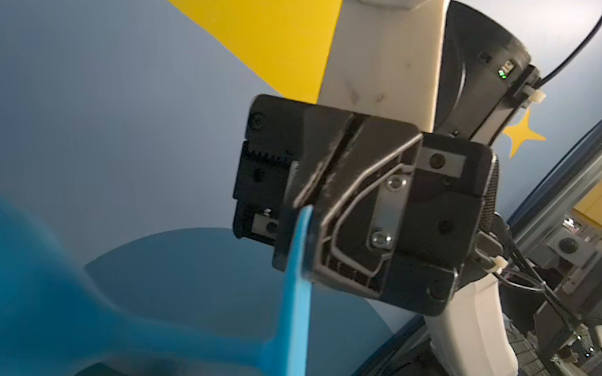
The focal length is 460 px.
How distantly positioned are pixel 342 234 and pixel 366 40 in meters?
0.073

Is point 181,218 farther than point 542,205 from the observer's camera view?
No

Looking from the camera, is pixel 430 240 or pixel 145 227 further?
pixel 145 227

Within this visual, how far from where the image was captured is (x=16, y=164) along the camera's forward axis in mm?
618

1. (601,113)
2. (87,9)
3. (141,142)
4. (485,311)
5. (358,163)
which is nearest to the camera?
(358,163)

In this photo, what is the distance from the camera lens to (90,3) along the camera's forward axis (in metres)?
0.565

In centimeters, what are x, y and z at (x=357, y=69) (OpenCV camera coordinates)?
(2.1, -4.3, 19.2)

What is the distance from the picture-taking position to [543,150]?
30.27 inches

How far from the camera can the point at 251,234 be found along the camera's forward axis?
0.723ft

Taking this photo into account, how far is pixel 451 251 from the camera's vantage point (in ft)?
0.649

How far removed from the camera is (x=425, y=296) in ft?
0.627

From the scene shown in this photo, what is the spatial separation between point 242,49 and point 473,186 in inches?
19.15

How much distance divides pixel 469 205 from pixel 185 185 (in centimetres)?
54.2

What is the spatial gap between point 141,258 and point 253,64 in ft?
1.094

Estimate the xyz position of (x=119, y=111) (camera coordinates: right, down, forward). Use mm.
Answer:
(-259, -99, 621)

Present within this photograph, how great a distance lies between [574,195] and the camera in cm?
77.1

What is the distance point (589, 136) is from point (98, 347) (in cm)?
81.7

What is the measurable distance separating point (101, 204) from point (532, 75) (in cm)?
58.8

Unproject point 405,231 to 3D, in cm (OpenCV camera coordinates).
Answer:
(4.1, 1.8, 19.7)

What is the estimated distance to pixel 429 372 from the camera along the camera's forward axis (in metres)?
0.486

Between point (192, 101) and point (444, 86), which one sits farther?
point (192, 101)

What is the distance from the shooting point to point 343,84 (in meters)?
0.195

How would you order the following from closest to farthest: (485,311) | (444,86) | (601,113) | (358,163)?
(358,163) → (444,86) → (485,311) → (601,113)
